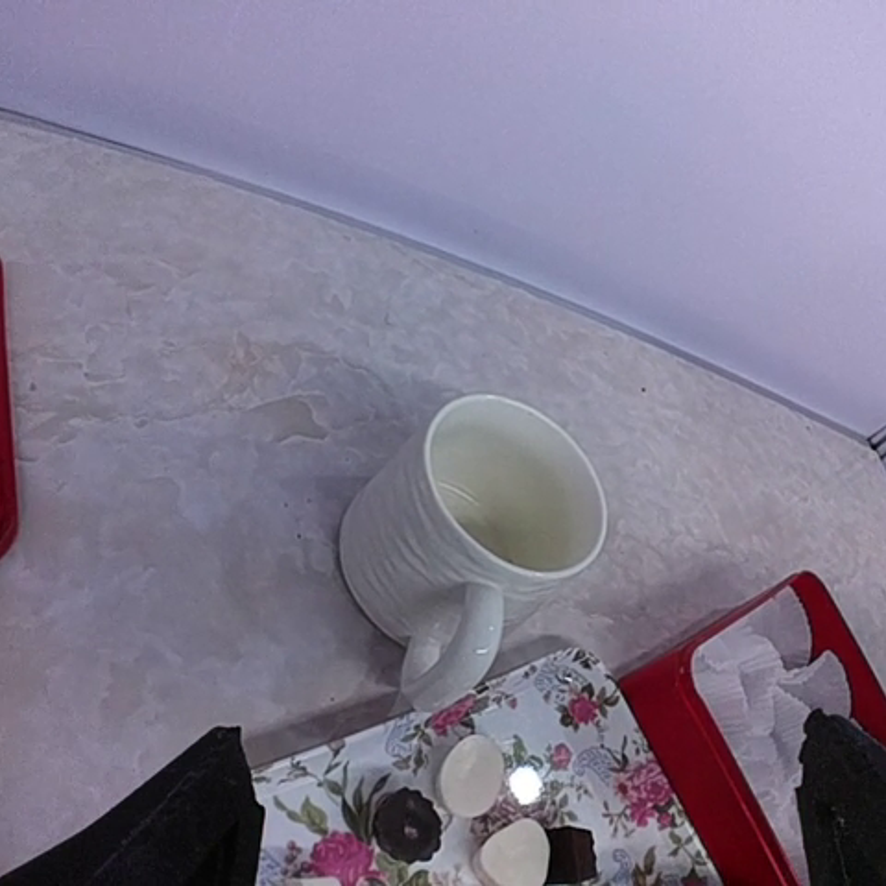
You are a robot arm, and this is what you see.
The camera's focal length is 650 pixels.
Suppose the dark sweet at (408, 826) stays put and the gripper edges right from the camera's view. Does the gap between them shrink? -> no
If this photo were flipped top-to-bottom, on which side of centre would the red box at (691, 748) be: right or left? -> right
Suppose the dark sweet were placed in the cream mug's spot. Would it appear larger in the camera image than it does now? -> no
